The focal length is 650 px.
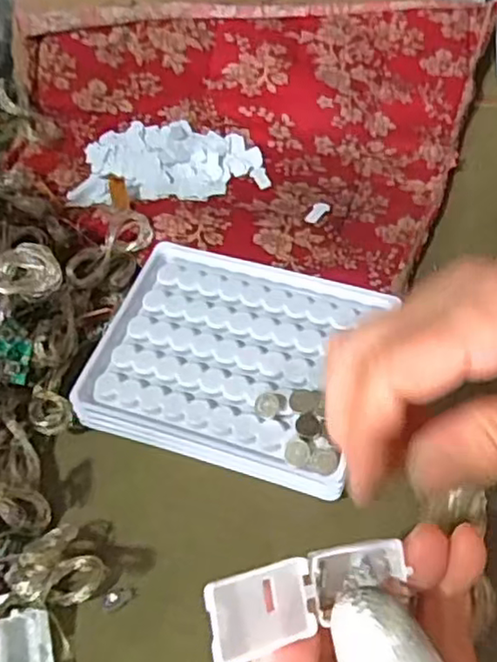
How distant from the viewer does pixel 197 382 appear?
30.2 centimetres

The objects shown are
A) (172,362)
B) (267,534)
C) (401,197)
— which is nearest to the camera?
(267,534)

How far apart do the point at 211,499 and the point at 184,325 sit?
8.3 cm

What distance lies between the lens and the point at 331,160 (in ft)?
1.25

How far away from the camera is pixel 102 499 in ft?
1.00

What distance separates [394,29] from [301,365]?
0.766 feet

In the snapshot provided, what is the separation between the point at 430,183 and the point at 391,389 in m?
0.20

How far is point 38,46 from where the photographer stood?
0.42 metres

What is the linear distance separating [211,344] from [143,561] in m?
0.10

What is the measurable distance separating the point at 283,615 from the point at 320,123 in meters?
0.30

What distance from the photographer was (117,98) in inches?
16.71

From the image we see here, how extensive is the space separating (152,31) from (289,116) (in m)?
0.10

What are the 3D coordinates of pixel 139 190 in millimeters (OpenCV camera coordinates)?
(-59, -79, 386)

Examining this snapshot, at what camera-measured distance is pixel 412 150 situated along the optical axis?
366mm

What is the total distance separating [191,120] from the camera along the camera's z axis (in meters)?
0.41

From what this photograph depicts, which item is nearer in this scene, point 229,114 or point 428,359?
point 428,359

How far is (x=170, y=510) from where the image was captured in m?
0.29

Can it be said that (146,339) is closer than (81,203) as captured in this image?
Yes

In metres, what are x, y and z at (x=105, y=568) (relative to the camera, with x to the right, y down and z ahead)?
(-0.059, 0.102, 0.288)

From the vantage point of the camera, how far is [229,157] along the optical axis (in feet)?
1.27

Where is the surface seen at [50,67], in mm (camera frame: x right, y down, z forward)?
(-117, -161, 426)

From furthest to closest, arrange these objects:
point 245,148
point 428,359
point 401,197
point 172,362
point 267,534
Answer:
1. point 245,148
2. point 401,197
3. point 172,362
4. point 267,534
5. point 428,359

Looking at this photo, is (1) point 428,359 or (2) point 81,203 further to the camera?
(2) point 81,203
